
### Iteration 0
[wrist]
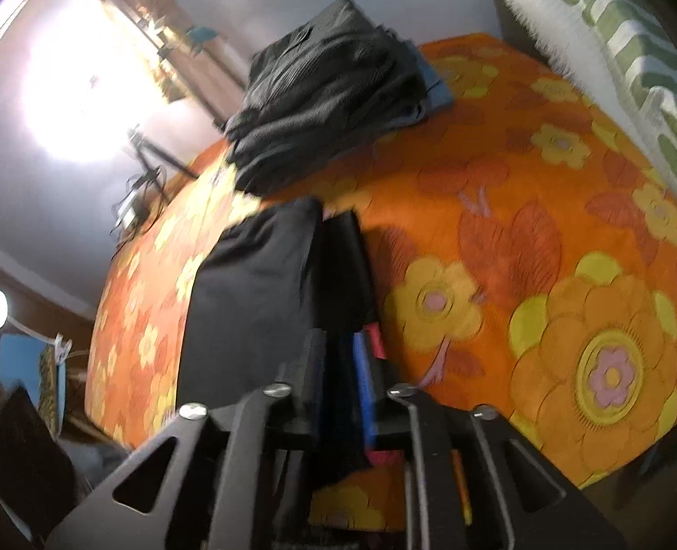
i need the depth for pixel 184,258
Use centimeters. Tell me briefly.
Approximately 37.3 cm.

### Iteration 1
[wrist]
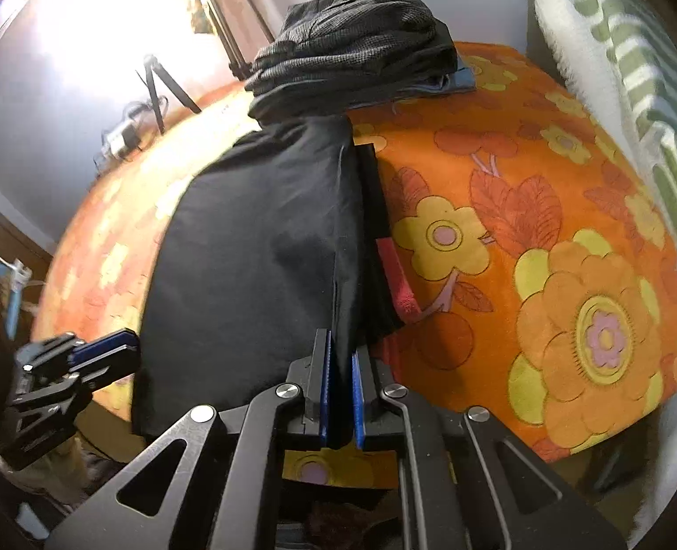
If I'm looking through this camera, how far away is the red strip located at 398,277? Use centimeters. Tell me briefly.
Somewhere near 14.0 cm.
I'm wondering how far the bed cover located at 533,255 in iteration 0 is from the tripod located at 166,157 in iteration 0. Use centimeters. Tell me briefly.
Roughly 62.5 cm.
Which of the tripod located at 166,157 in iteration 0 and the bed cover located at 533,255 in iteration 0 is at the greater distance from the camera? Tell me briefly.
The tripod is further away.
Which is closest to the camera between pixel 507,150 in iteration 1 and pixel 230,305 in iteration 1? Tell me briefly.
Pixel 230,305 in iteration 1 is closest.
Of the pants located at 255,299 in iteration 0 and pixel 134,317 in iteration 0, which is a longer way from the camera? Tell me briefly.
Looks like pixel 134,317 in iteration 0.
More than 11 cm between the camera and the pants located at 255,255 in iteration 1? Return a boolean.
True
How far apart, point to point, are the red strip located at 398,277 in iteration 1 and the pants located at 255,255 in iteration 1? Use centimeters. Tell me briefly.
I get 8.9 cm.
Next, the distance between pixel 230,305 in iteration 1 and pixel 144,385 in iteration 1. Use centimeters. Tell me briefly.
My estimate is 9.5 cm.
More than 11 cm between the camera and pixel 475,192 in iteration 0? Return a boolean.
True
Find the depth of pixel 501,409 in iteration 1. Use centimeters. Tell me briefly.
Its depth is about 12.3 cm.
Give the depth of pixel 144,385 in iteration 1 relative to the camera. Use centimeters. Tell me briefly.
I'd estimate 14.7 cm.
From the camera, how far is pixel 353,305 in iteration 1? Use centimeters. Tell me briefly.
About 11.6 cm.
